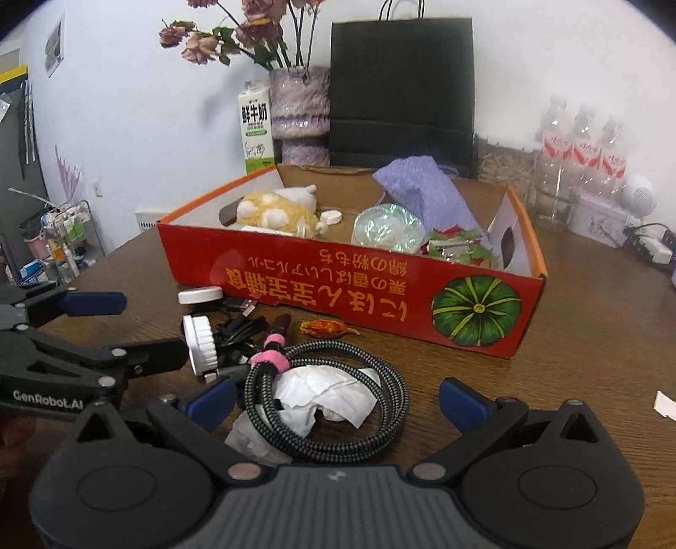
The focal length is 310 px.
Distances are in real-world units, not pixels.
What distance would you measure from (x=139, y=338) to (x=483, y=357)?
283 mm

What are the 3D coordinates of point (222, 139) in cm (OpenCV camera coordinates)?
(-32.3, -46.1, 74.9)

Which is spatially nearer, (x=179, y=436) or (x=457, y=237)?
(x=179, y=436)

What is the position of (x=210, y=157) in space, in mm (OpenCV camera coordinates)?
(-379, -435, 801)

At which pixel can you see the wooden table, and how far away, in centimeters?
[592,338], 21.3 centimeters

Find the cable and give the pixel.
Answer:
(394, 404)

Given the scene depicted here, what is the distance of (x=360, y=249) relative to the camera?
0.640ft

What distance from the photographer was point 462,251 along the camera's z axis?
267 millimetres

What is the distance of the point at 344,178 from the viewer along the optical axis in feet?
1.326

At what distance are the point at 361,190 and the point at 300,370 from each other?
11.99 inches

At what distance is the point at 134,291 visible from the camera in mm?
303

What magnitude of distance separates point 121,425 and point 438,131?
1.753 feet

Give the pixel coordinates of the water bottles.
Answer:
[584,139]

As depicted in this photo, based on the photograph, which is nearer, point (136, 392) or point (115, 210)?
point (136, 392)

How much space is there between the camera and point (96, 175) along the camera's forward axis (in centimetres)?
110.7

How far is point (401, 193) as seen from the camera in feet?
1.064

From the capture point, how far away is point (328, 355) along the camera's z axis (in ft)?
0.712

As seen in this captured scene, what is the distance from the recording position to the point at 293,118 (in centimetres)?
51.2

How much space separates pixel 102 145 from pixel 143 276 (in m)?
1.265

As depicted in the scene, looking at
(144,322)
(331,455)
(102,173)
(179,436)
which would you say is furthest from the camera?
(102,173)
